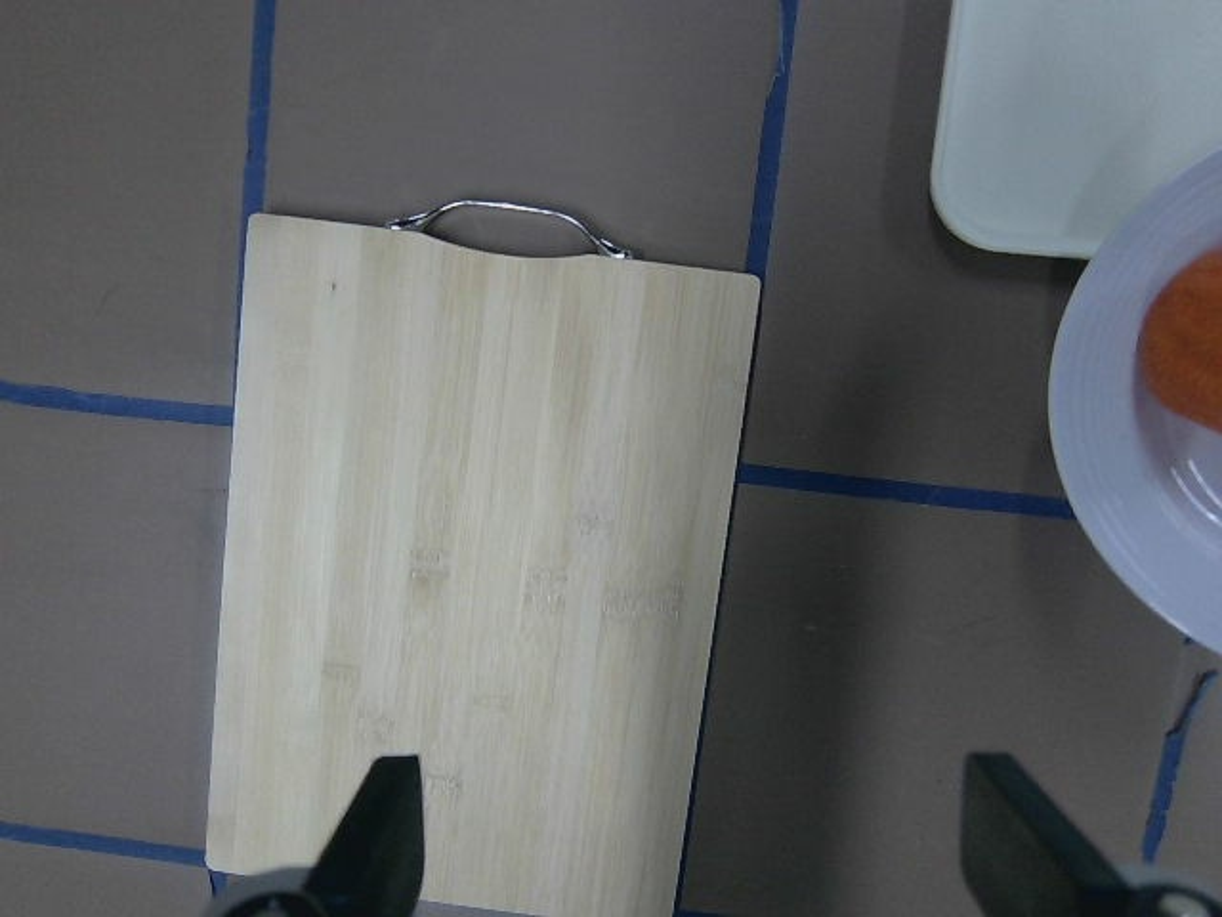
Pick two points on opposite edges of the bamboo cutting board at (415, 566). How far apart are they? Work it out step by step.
True size ~ 24.1 cm
Opposite edges: (227, 543), (714, 604)
Size in the image = sqrt((714 - 227)**2 + (604 - 543)**2) = 491 px
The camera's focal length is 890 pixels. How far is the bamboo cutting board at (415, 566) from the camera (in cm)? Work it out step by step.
Depth = focal length * true size / size in the image = 890 * 24.1 / 491 = 43.7 cm
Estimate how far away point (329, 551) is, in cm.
43.4
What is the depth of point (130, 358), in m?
0.437
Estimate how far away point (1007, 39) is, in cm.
40.5
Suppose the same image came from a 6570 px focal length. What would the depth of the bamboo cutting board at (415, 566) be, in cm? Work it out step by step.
Depth = focal length * true size / size in the image = 6570 * 24.1 / 491 = 322.5 cm
